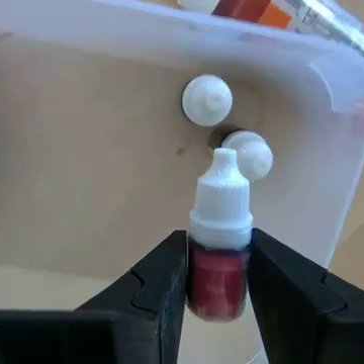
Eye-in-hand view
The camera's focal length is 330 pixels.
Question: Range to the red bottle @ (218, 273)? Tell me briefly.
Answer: Roughly 89 mm from the viewpoint.

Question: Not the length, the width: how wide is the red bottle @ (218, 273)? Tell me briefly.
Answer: Close to 18 mm.

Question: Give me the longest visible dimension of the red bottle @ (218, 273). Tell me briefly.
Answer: Roughly 48 mm at its longest.

